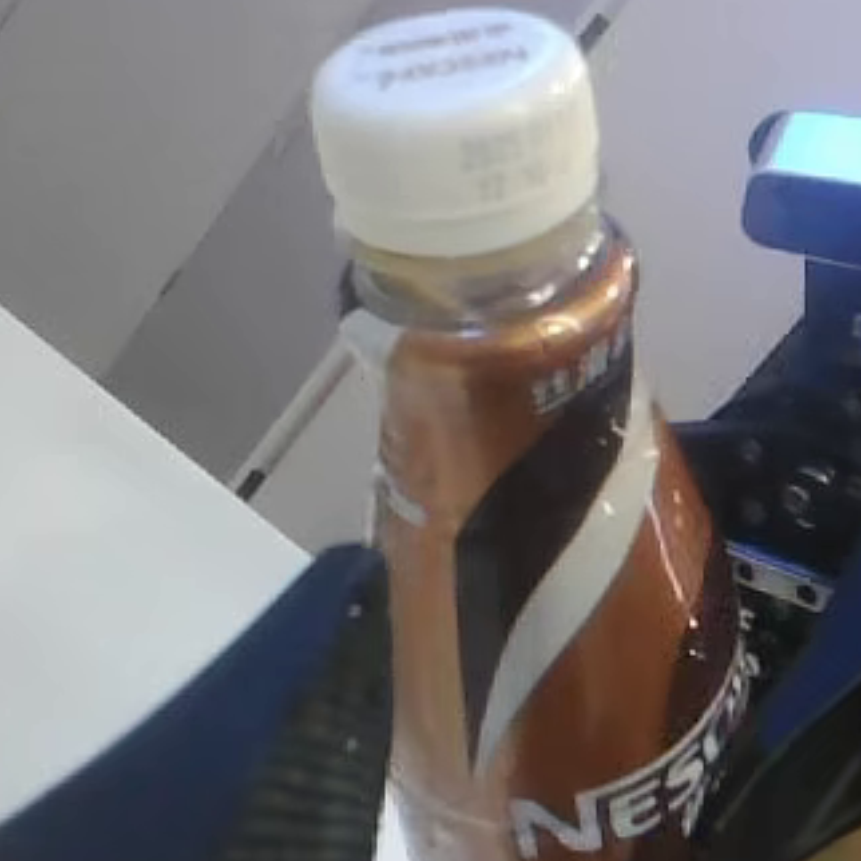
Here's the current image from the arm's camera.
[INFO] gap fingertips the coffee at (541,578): 3 centimetres
